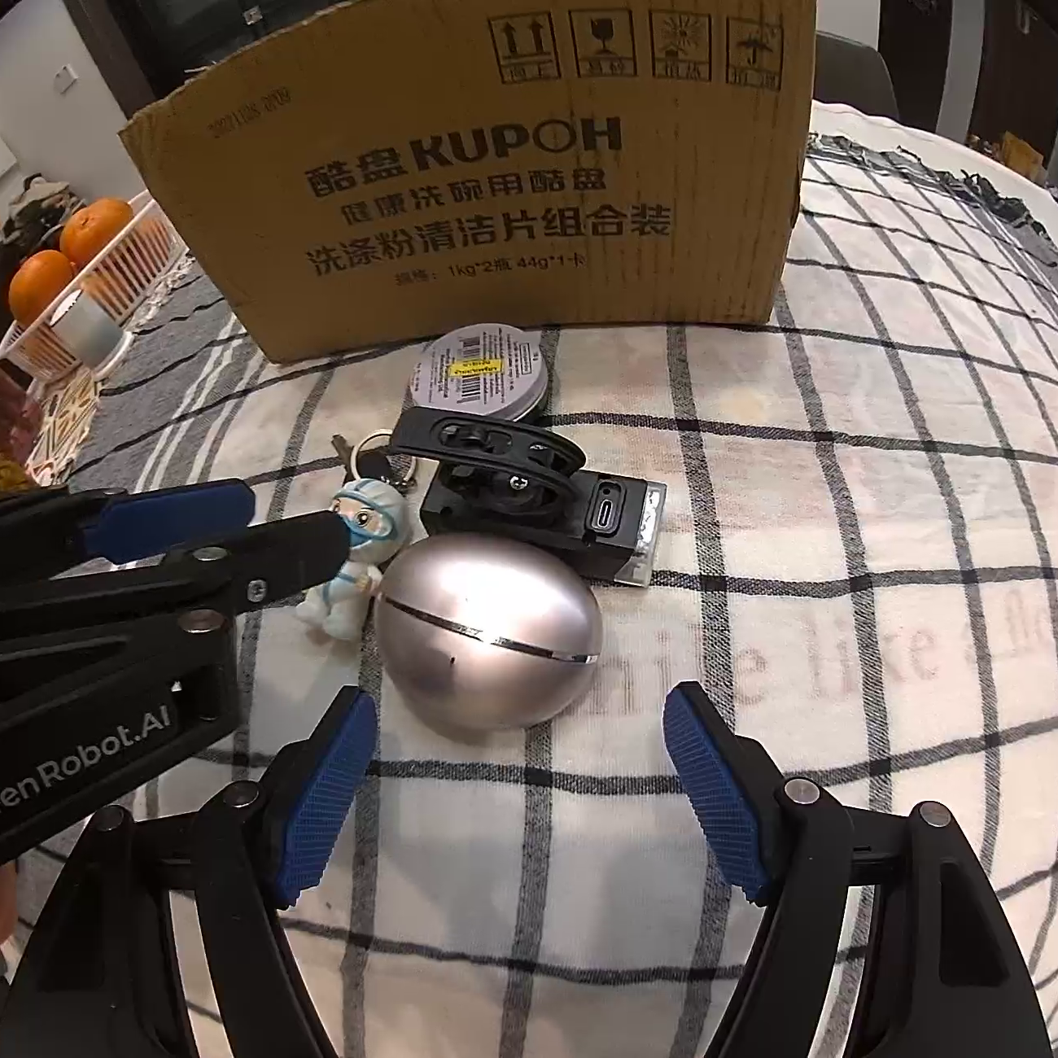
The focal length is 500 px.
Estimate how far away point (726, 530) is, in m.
0.148
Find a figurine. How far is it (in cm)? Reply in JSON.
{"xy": [372, 509], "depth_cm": 14.6}
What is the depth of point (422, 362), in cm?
17.3
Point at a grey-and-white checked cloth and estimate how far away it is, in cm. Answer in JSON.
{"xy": [910, 556], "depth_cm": 13.2}
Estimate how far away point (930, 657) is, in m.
0.119
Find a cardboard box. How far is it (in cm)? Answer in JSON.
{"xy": [386, 170], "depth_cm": 12.1}
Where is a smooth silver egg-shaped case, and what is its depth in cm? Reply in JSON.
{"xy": [485, 626], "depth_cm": 12.1}
